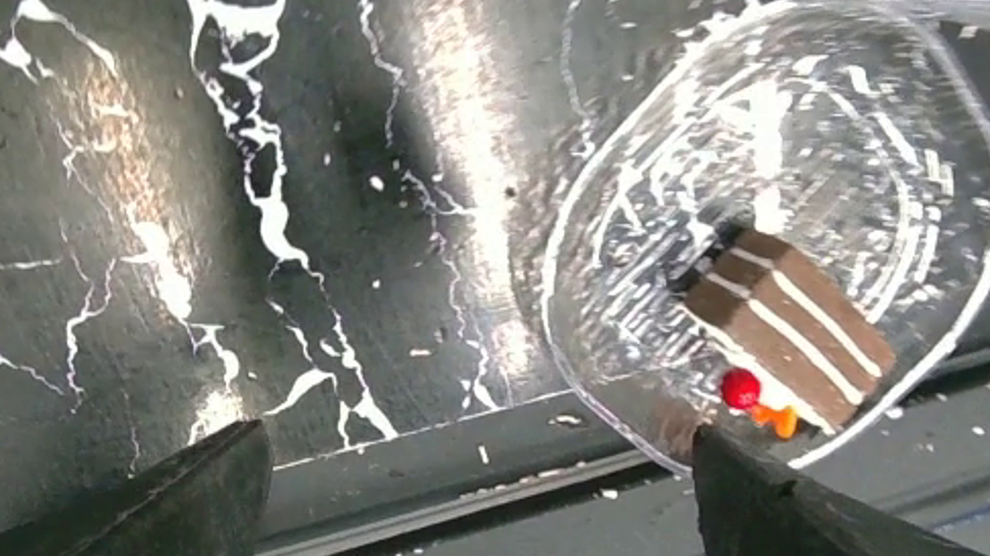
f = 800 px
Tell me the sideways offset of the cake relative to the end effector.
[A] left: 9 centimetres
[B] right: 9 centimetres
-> [B] right: 9 centimetres
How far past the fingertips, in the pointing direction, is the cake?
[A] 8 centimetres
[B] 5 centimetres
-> [A] 8 centimetres
